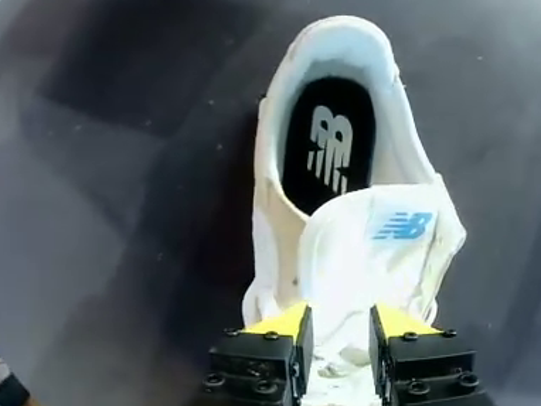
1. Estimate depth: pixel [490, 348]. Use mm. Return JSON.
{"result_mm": 205}
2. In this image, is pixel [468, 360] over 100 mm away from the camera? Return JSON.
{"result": false}
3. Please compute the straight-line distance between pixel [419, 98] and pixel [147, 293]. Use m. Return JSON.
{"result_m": 0.285}
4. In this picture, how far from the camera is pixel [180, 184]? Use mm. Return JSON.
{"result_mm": 229}
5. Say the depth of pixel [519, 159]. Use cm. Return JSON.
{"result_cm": 21.7}
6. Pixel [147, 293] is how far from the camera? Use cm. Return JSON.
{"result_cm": 22.4}
